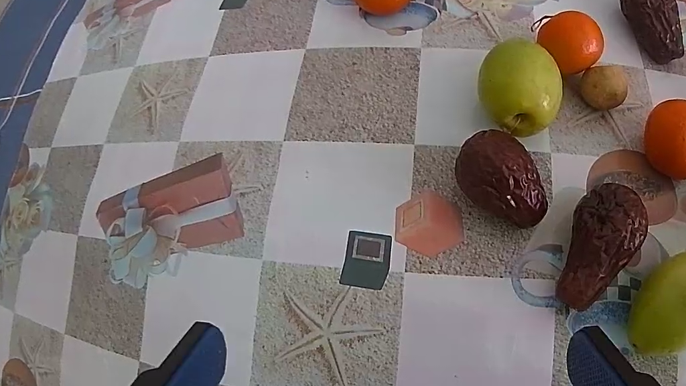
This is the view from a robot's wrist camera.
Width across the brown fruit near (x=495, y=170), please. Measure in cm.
3.1 centimeters
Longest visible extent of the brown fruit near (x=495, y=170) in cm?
4.5 centimeters
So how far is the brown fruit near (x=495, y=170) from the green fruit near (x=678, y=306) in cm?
9.6 centimeters
